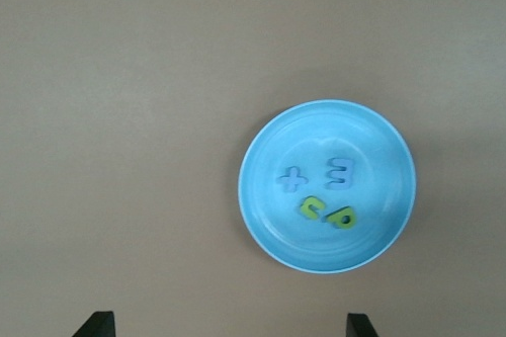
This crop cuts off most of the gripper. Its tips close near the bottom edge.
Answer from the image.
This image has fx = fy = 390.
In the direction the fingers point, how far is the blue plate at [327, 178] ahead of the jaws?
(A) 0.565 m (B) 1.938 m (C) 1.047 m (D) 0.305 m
(D) 0.305 m
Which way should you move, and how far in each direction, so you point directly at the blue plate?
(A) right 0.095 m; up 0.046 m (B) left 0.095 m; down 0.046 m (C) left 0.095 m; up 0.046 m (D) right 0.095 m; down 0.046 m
(A) right 0.095 m; up 0.046 m
